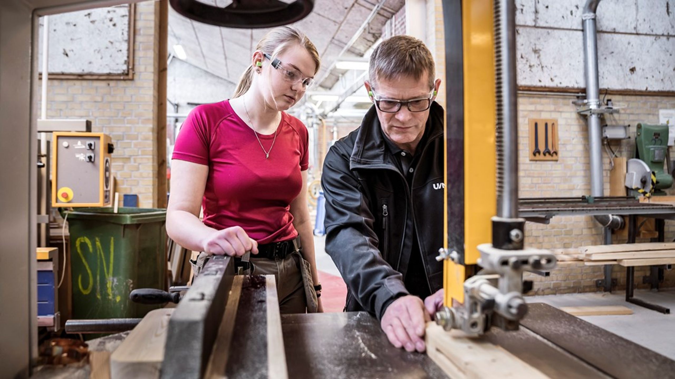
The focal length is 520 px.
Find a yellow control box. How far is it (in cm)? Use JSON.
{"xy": [81, 169], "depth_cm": 266.8}
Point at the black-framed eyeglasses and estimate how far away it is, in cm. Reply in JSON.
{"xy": [398, 104], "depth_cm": 146.8}
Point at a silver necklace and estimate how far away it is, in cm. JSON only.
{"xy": [256, 132], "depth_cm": 166.1}
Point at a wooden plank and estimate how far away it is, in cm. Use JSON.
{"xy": [597, 310], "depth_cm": 365.7}
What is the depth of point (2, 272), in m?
1.112
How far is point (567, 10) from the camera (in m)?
4.266
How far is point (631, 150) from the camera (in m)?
4.422
